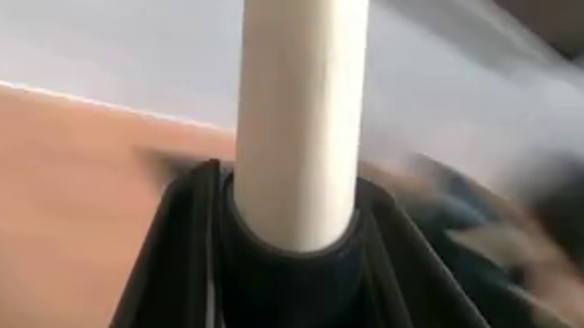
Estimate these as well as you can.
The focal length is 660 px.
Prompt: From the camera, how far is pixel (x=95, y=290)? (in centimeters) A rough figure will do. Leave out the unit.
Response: 62

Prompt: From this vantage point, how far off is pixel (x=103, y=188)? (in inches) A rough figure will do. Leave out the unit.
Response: 29

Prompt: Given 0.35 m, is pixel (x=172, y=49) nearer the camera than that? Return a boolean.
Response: False

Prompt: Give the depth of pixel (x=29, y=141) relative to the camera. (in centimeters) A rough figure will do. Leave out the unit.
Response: 70

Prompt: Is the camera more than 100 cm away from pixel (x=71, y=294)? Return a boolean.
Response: False

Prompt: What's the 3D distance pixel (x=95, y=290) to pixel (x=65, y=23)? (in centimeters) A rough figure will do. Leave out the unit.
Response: 31

